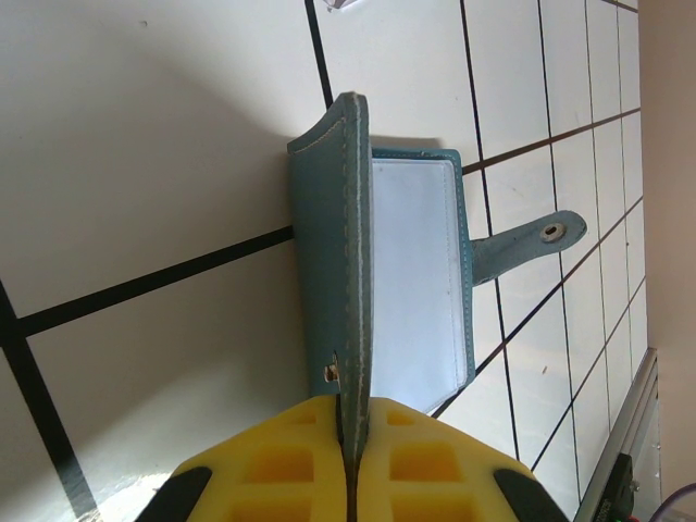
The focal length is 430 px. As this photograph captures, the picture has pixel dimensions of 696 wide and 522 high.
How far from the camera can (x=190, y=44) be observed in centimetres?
10.6

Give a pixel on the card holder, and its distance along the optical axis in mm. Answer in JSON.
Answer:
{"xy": [326, 262], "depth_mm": 92}

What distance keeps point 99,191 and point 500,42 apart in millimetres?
217

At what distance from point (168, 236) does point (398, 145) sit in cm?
9.8

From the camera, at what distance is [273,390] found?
12.8cm

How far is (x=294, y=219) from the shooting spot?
0.415ft

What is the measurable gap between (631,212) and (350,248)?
19.86 inches

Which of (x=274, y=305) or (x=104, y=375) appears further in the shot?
(x=274, y=305)

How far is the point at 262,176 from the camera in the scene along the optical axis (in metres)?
0.123

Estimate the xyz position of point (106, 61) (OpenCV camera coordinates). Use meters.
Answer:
(-0.052, -0.044, 0.093)

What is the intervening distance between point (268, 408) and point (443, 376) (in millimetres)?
68

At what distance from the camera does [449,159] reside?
0.519 feet

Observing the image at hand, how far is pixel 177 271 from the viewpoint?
10.6 centimetres

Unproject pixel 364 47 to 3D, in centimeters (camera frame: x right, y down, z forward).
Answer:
(0.7, -7.7, 15.2)

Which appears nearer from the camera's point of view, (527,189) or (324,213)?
(324,213)

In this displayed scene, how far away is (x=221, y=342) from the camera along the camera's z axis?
0.115 metres

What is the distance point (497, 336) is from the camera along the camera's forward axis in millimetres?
236

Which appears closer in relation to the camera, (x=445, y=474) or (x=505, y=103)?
(x=445, y=474)
